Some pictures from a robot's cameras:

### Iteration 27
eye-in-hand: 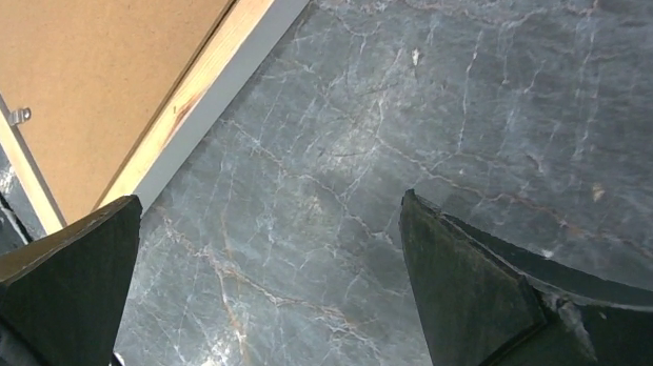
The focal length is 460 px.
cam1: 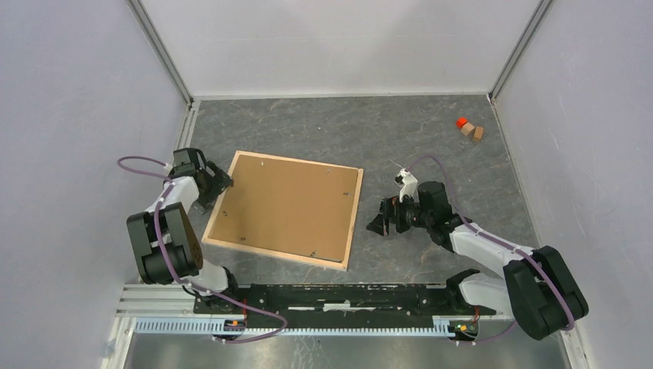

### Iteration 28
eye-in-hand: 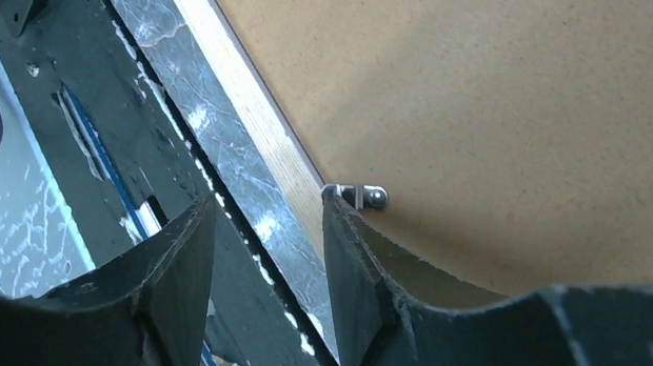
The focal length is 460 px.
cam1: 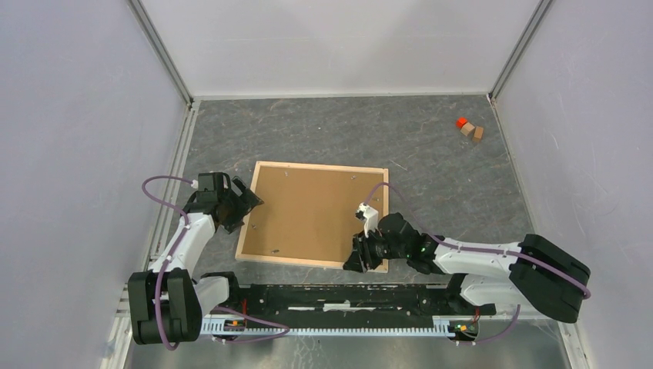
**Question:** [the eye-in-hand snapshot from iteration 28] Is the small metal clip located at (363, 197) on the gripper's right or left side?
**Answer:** Right.

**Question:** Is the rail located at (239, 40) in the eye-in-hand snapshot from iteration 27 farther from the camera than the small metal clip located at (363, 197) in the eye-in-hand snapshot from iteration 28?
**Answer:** Yes.


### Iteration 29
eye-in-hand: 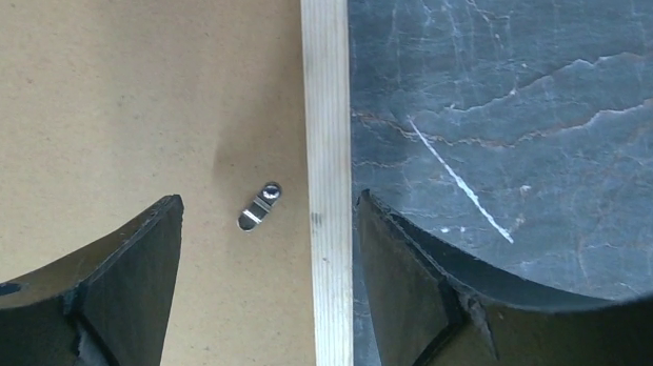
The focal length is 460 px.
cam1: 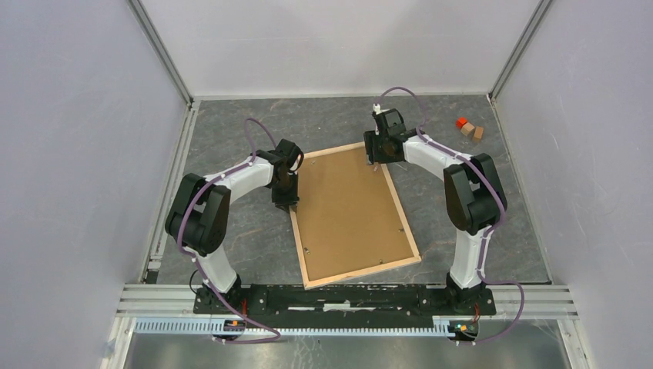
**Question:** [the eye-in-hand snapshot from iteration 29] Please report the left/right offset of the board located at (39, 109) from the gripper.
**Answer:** 3.5 in to the left.

